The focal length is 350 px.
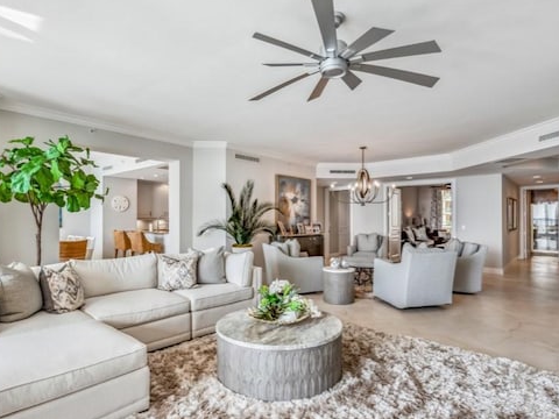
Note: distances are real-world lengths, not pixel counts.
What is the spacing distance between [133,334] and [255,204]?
3.85 m

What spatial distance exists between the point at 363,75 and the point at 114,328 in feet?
10.7

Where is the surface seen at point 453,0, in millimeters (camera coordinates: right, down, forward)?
(1128, -1350, 2266)

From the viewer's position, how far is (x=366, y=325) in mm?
4124

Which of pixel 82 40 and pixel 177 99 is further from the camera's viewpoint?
pixel 177 99

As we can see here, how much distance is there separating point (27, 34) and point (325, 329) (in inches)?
128

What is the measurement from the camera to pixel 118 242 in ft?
28.6

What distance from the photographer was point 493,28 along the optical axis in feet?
8.59

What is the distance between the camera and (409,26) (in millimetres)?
2556

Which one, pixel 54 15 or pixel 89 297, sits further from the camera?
pixel 89 297

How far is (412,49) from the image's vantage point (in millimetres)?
2074

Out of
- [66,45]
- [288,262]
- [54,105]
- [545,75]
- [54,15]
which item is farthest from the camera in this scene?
[288,262]

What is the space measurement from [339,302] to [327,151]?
11.1 ft

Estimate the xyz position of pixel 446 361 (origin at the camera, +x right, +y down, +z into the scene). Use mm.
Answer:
(1479, 1347, 3028)

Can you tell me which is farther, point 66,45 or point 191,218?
point 191,218

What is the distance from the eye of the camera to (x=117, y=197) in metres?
9.30

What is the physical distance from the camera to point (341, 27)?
2.55 meters

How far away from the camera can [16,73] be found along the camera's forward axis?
11.3 ft

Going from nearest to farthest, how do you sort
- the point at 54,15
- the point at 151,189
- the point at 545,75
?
the point at 54,15
the point at 545,75
the point at 151,189

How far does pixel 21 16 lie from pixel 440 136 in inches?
229

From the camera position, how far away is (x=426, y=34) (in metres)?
2.68

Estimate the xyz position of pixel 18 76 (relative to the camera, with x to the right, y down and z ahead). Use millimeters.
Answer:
(-2609, -1327, 3508)

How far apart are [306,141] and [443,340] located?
157 inches
